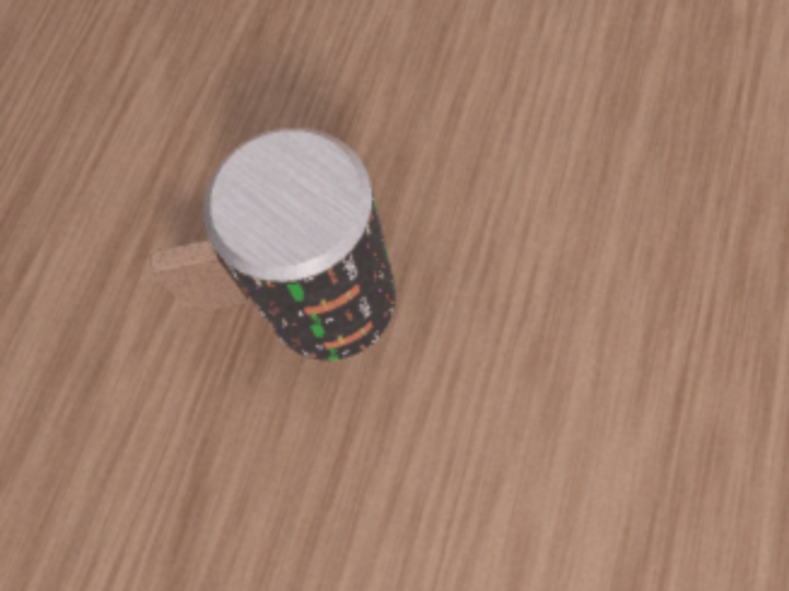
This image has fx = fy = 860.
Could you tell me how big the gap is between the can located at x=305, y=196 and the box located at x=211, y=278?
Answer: 1 centimetre.
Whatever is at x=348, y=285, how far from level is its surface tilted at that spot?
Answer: 90°.
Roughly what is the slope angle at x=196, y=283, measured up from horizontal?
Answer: 90°.
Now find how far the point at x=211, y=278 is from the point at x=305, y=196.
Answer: 10 centimetres.
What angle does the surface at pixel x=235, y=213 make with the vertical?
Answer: 90°.
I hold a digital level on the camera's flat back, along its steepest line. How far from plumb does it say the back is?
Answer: 70°.
